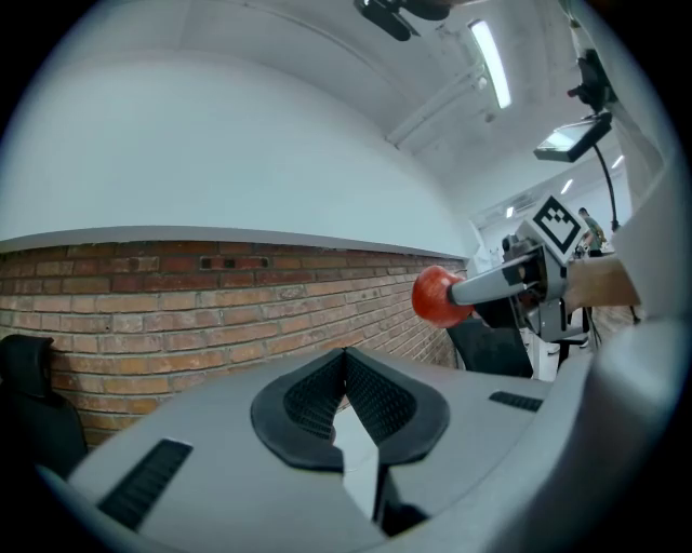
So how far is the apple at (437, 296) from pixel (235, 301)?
53.4 centimeters
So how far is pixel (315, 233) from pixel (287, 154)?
37.0 centimeters
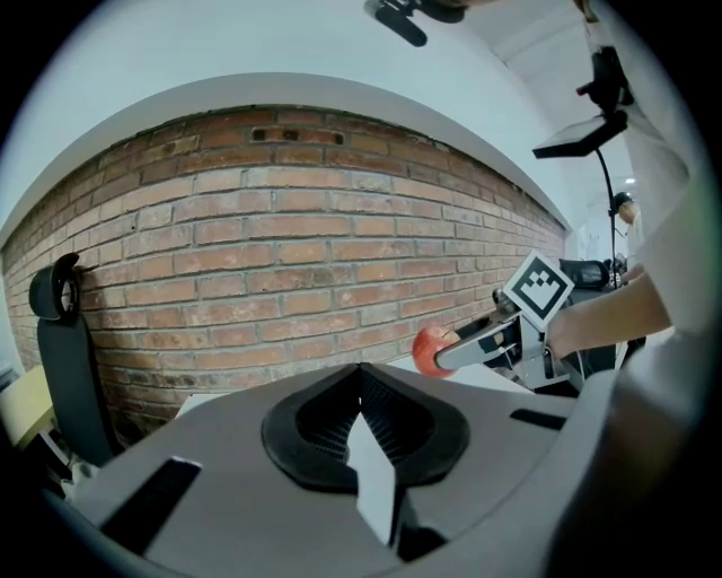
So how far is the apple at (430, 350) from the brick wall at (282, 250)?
34.0 centimeters
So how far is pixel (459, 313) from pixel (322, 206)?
58.0 centimeters
